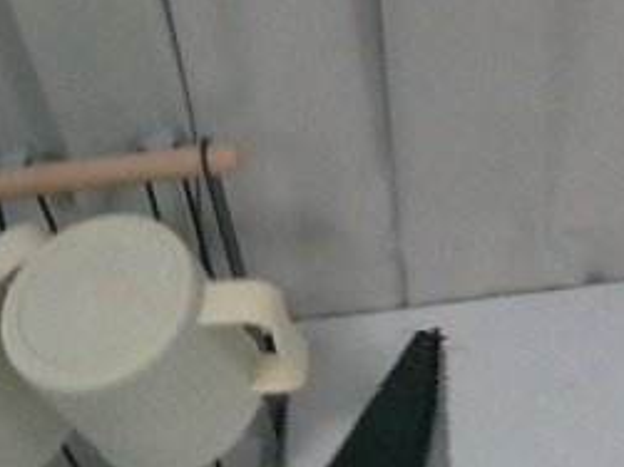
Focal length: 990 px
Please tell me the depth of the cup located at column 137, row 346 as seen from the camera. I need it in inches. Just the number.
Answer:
13.6
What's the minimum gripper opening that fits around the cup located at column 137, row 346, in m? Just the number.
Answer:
0.068
